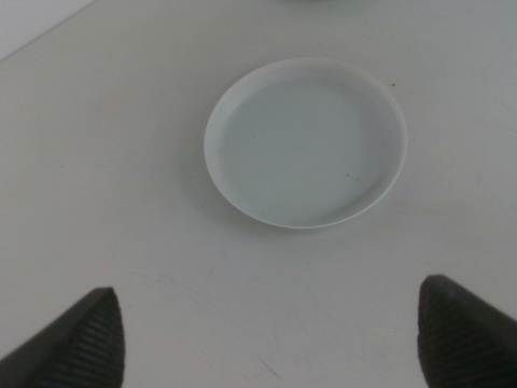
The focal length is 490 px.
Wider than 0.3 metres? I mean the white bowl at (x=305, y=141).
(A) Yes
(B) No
(B)
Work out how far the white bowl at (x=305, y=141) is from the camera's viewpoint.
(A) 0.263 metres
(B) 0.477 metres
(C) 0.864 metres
(B)
